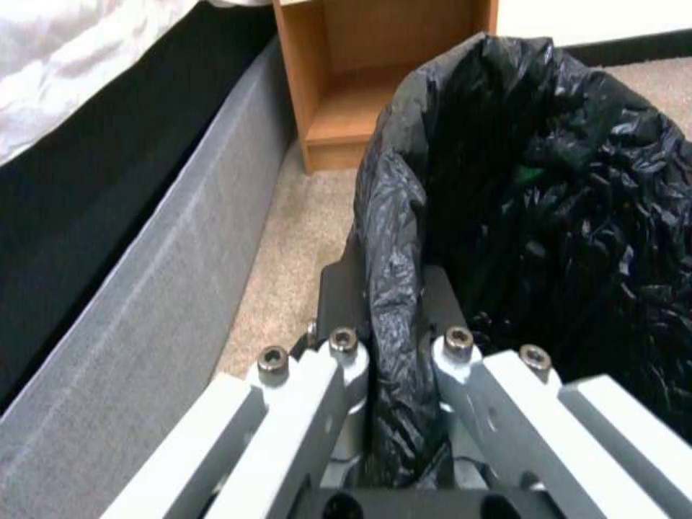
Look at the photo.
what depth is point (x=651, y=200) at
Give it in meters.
0.178 m

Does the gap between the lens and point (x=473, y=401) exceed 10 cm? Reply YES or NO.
NO

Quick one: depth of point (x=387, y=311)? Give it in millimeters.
99 mm

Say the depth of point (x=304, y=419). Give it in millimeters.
73 mm

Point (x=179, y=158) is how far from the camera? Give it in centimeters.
53.8 cm

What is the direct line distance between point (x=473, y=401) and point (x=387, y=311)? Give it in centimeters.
2.8 cm

